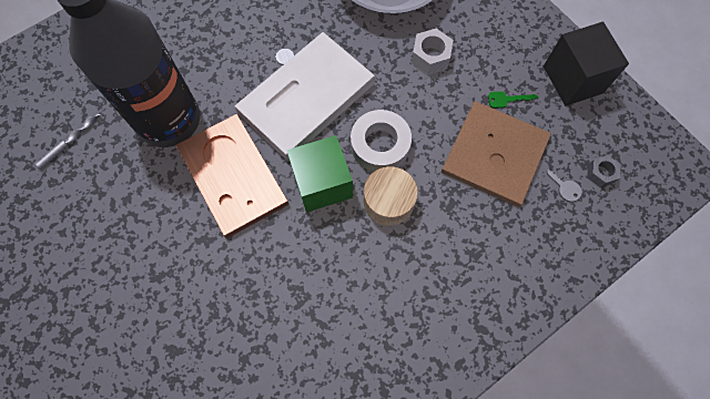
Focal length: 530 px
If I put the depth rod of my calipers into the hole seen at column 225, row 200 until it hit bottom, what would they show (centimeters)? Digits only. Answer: 0.6
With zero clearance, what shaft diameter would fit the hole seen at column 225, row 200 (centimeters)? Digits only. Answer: 1.3
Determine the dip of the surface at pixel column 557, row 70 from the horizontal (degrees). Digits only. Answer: 90
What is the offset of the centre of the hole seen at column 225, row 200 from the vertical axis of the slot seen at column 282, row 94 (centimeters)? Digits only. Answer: 12.2
